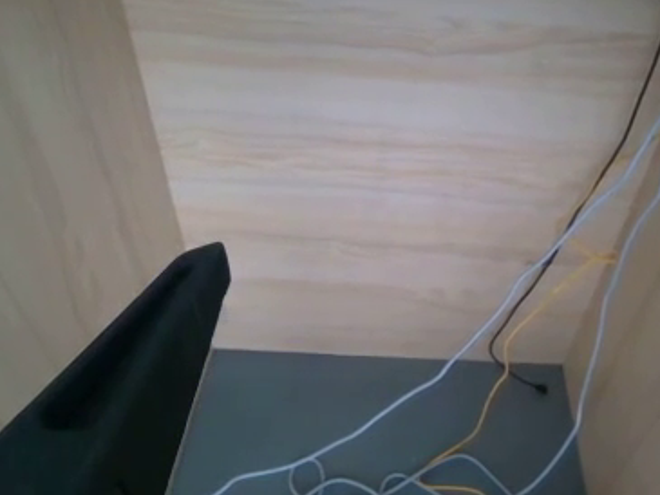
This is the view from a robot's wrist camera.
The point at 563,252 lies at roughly 0.993 m from the camera.
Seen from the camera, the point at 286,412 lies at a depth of 1.148 m.
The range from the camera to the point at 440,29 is 0.787 m.
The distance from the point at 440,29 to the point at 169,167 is 0.453 m.
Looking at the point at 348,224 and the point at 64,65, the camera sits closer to the point at 64,65.
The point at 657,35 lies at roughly 0.750 m from the camera.
